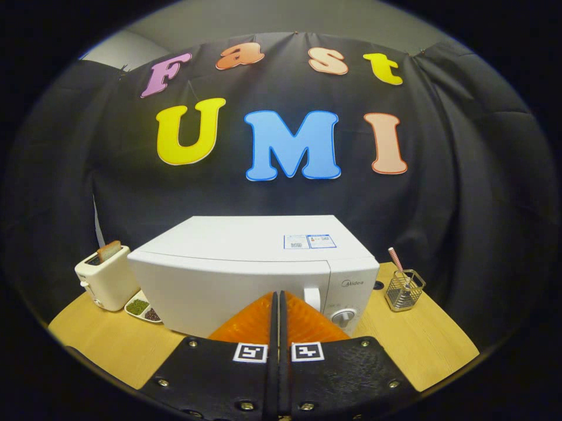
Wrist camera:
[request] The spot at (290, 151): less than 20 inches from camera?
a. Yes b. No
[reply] b.
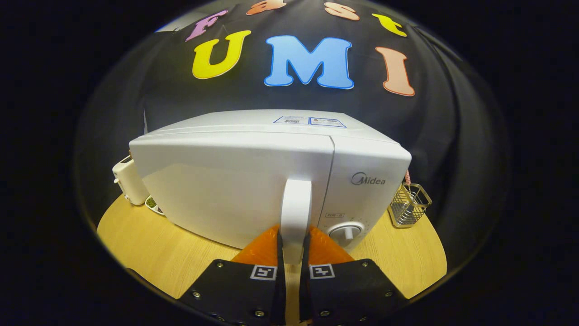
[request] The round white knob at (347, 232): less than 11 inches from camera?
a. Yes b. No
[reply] a.
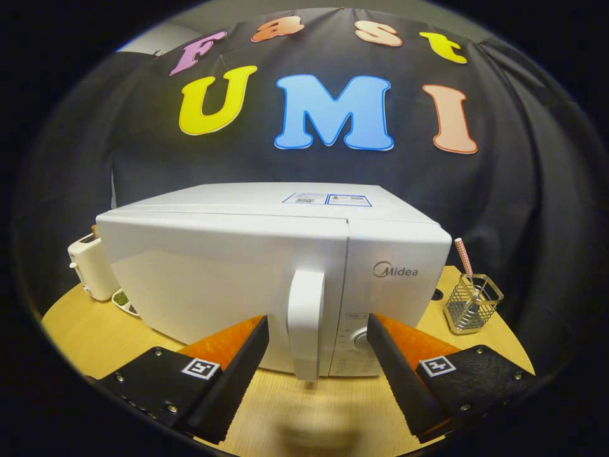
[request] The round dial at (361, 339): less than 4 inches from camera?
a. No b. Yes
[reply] a.
